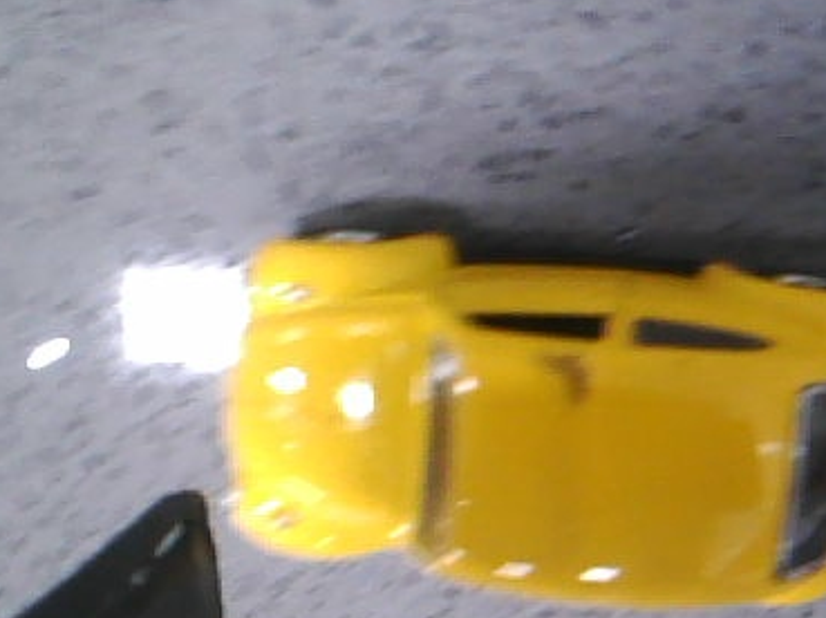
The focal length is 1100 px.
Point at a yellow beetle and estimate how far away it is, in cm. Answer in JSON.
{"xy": [562, 433], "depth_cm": 14.1}
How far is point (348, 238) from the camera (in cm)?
17.2
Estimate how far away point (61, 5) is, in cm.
17.5
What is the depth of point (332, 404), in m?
0.151
